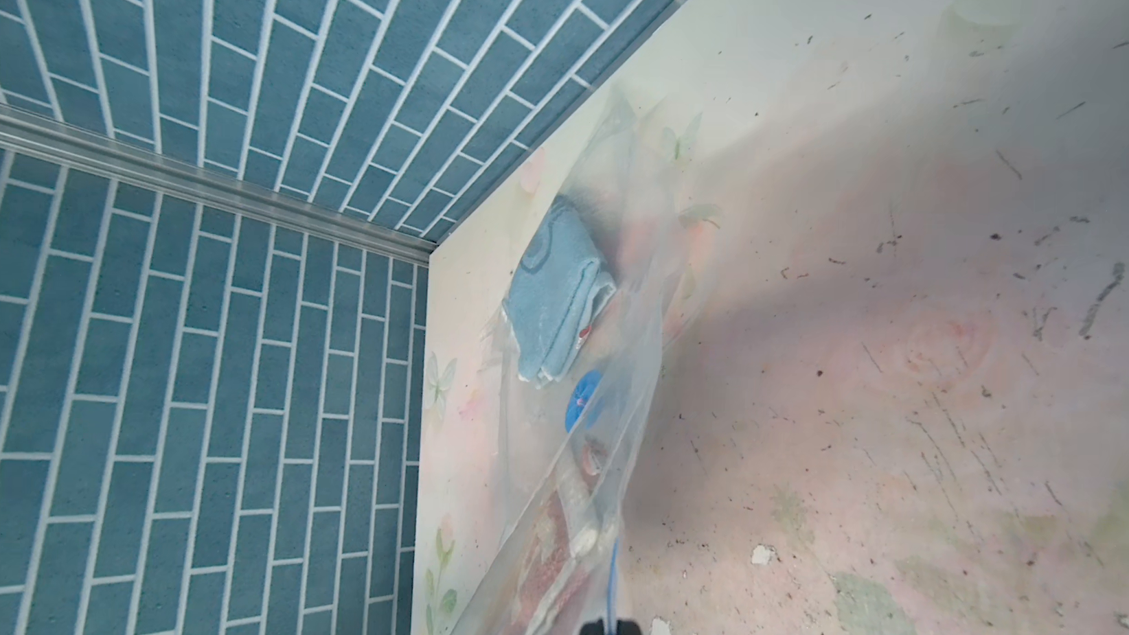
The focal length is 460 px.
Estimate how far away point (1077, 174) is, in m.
0.192
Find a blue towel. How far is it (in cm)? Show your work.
Location: (564, 285)
Edge pixels: (517, 365), (589, 236)
Span in the image = sqrt((589 - 517)^2 + (365 - 236)^2) = 148 px
Physical span: about 12.9 cm
Distance from the camera = focal length * physical span / span in the image = 460 * 12.9 / 148 = 40.1 cm
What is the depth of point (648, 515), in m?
0.343
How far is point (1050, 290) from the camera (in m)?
0.194
